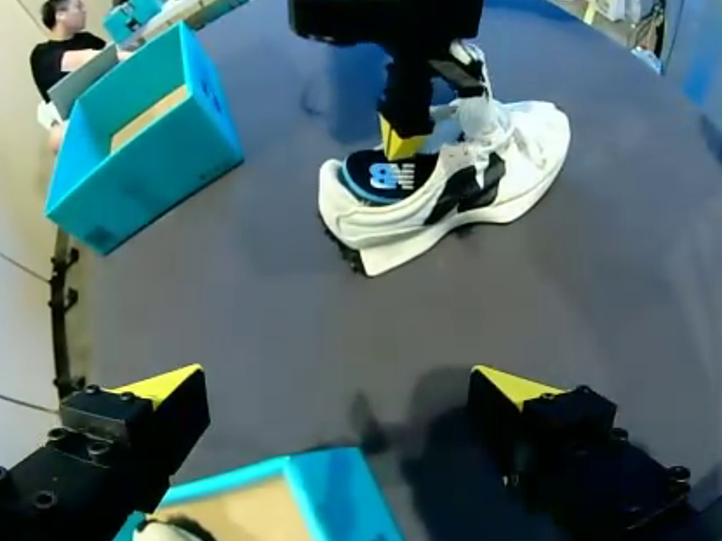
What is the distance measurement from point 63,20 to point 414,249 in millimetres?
1988

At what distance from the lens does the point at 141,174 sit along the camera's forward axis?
43.2 centimetres

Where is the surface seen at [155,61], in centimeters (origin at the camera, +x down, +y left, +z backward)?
(-43.0, 42.9, -59.1)

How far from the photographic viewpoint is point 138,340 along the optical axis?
0.426 meters

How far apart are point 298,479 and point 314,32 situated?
0.246m

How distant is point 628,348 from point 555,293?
0.321 feet

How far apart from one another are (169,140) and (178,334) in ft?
0.829

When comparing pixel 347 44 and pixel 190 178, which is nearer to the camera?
pixel 347 44

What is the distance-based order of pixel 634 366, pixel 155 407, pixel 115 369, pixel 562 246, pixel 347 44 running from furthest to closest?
pixel 115 369 > pixel 562 246 > pixel 634 366 > pixel 347 44 > pixel 155 407

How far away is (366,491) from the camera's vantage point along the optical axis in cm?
26.7

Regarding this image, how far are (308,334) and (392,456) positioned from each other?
0.149m

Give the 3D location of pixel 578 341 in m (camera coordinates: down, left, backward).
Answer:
(0.071, -0.204, -0.299)

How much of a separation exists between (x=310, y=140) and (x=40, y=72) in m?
1.672

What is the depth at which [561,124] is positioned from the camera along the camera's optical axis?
0.329m

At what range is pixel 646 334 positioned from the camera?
27.7cm

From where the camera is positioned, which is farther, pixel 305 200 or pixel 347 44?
pixel 305 200

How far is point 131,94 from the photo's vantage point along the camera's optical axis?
0.622 metres

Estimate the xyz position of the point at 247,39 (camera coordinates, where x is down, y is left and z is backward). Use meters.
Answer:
(-0.519, 0.252, -0.683)

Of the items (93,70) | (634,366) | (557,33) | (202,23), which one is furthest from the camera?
(202,23)

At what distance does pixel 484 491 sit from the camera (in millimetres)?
270

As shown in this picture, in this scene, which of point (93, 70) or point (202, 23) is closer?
point (93, 70)

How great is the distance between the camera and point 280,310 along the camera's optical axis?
39.2cm

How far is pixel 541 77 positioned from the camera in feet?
1.404
